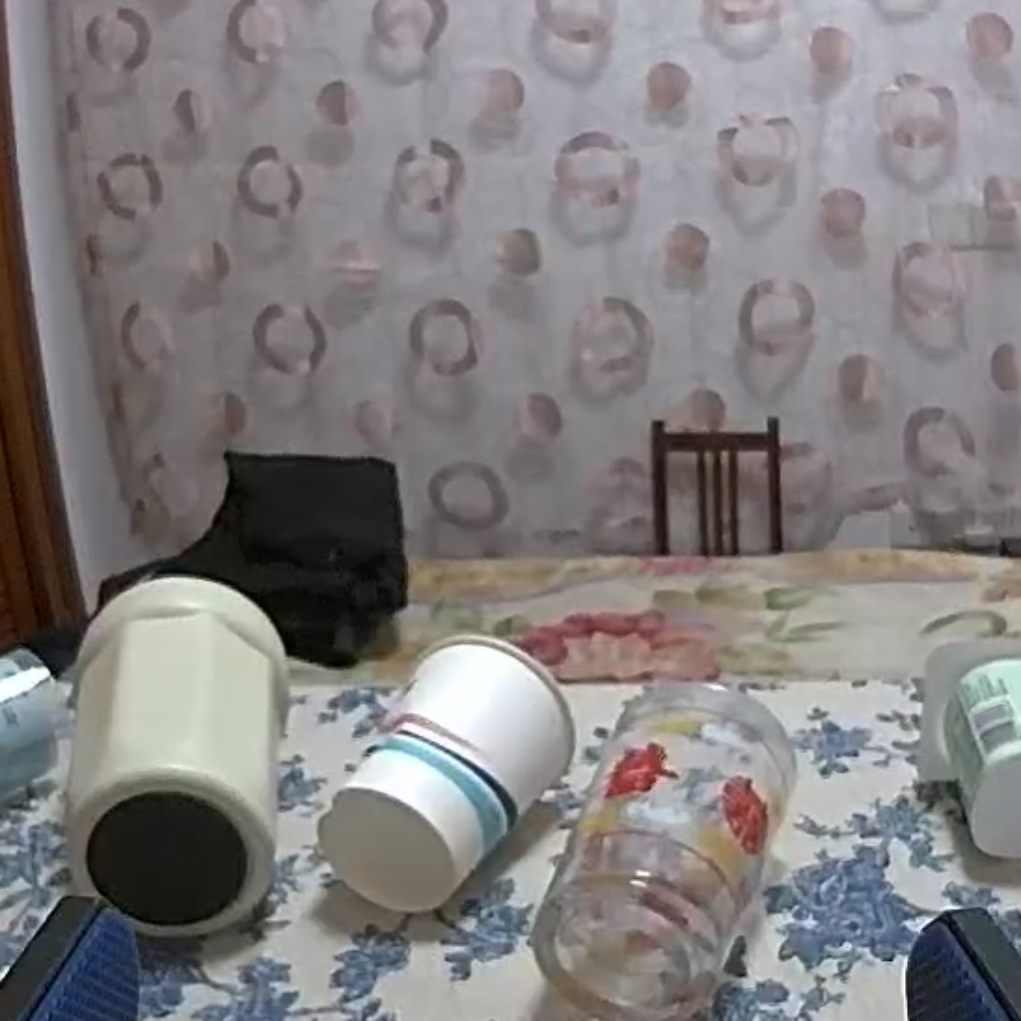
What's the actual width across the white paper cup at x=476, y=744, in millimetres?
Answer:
Probably around 51 mm.
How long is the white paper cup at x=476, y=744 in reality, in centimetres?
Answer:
I'd say 10.1 cm.
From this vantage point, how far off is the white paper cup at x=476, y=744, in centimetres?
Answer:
Approximately 37.2 cm.
